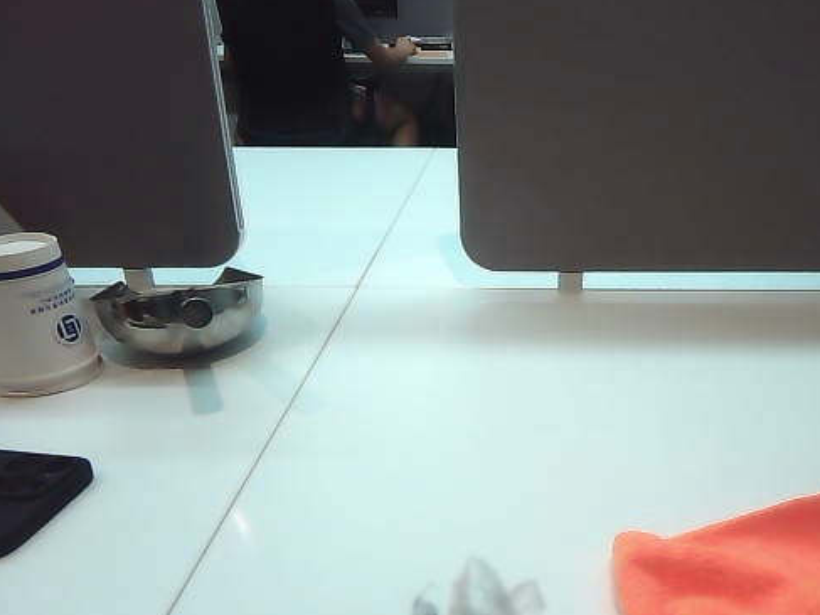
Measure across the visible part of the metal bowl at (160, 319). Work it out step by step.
Actual span ≈ 5.1 cm
Edges: (176, 286), (184, 355)
Apparent span = √((184 − 176)² + (355 − 286)²) = 69 px
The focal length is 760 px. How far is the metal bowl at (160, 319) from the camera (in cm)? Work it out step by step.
Distance = focal length × actual span ÷ apparent span = 760 × 5.1 ÷ 69 = 56.2 cm
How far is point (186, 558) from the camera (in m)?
0.38
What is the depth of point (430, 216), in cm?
97.1
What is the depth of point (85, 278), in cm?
75.8
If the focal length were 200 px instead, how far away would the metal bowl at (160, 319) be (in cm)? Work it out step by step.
Distance = focal length × actual span ÷ apparent span = 200 × 5.1 ÷ 69 = 14.8 cm
